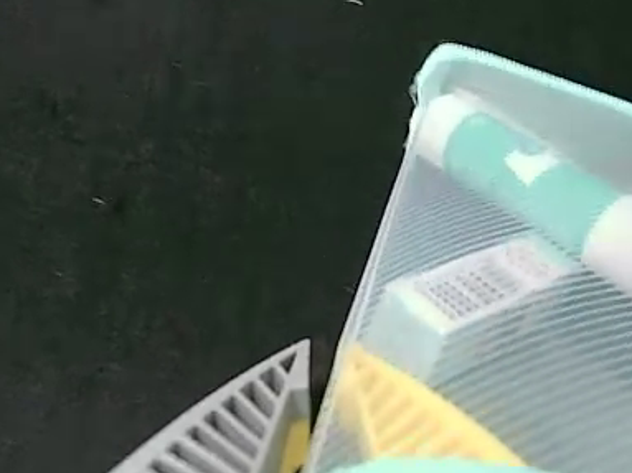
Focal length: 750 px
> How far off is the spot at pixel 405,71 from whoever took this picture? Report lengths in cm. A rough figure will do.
26 cm
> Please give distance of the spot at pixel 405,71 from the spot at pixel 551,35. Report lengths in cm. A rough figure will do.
5 cm
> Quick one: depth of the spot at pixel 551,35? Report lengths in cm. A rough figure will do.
26 cm
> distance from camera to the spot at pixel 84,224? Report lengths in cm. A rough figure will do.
26 cm
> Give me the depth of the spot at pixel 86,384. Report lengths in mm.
257 mm
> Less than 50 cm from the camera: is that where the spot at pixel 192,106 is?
yes
